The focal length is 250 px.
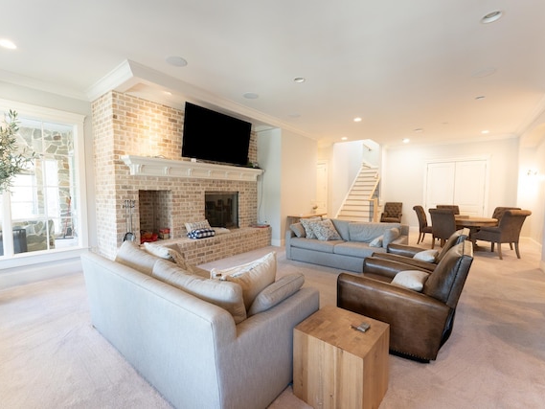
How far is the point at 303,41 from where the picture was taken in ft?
8.63

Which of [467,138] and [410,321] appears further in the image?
[467,138]

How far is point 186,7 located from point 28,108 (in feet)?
10.1

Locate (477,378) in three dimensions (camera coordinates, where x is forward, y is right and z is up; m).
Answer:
(1.76, 1.43, -1.22)

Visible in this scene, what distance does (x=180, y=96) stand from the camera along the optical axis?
4.04 metres

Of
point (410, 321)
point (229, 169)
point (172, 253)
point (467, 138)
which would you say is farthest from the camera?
point (467, 138)

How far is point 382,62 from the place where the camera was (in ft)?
9.92

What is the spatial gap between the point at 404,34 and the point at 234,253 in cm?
421

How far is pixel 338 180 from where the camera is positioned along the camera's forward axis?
28.1 feet

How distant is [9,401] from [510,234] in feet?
23.1

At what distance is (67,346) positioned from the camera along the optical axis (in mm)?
2115

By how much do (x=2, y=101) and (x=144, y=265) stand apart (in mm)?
3453

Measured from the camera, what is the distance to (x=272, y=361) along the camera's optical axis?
1.49m

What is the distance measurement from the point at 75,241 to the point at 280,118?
4.38 m

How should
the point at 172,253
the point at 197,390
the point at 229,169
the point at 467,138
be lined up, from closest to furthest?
the point at 197,390, the point at 172,253, the point at 229,169, the point at 467,138

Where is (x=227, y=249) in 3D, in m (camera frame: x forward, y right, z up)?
(4.88, -0.88, -0.87)

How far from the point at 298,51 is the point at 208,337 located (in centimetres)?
291

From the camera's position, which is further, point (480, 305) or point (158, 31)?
point (480, 305)

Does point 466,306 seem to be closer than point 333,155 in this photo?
Yes

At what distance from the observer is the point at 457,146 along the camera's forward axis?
7.45 m

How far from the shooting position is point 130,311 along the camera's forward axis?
1.72m

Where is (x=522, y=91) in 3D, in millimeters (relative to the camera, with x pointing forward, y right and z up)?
(3865, 3830, 1732)

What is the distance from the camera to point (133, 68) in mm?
3117
